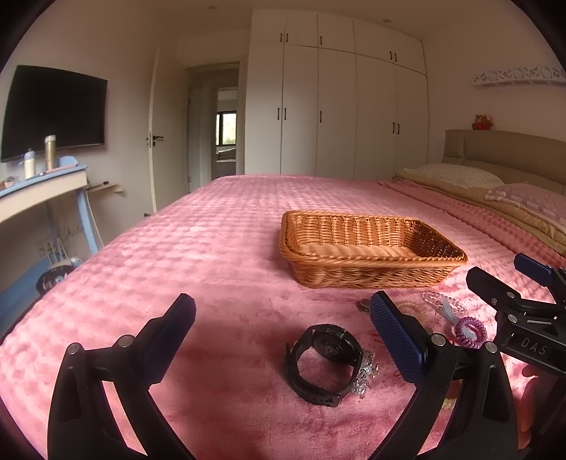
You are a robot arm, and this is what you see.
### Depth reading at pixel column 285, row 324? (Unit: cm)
about 21.8 centimetres

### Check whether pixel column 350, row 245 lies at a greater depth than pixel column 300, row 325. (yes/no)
yes

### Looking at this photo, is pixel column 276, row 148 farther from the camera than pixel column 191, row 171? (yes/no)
no

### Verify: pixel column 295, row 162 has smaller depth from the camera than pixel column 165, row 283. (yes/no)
no

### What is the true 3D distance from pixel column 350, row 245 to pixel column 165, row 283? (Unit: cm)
about 32.6 centimetres

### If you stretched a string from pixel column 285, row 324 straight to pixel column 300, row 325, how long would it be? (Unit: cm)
about 1.6 centimetres

